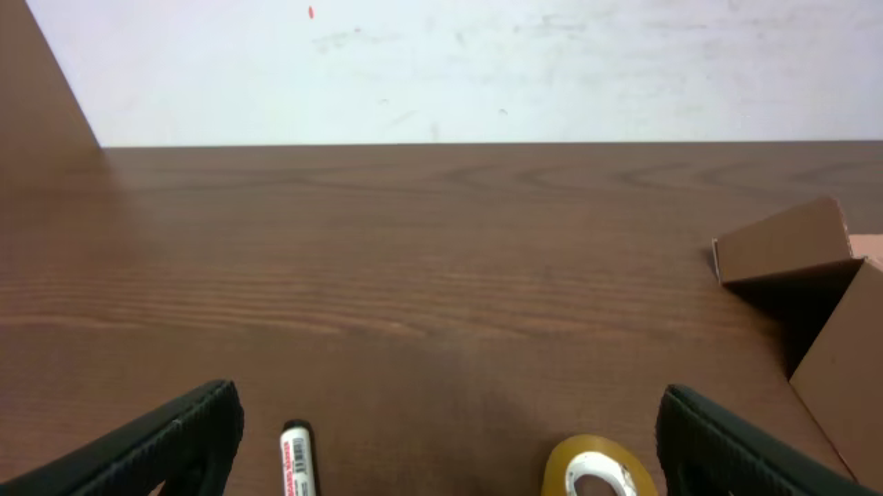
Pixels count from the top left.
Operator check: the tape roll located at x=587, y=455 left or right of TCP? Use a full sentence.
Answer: With respect to the fingers, the tape roll located at x=587, y=455 is located on the right.
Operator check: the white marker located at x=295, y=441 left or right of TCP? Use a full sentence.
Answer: With respect to the fingers, the white marker located at x=295, y=441 is located on the left.
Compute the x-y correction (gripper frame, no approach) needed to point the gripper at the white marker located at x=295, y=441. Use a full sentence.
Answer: The in-plane displacement from the gripper axis to the white marker located at x=295, y=441 amounts to 3.3 inches left and 5.3 inches down.
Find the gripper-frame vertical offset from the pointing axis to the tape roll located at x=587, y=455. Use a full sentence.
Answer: For the arm to point straight at the tape roll located at x=587, y=455, its up/down shift in the gripper's own frame is 5.0 inches down.
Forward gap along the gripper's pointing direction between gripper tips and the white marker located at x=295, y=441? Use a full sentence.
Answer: Moving straight along its axis, the tool tip reaches the level of the white marker located at x=295, y=441 after 4.2 inches.
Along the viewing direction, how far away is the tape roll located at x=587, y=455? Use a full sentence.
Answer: From the viewpoint of this photo, the tape roll located at x=587, y=455 is 9.1 inches away.
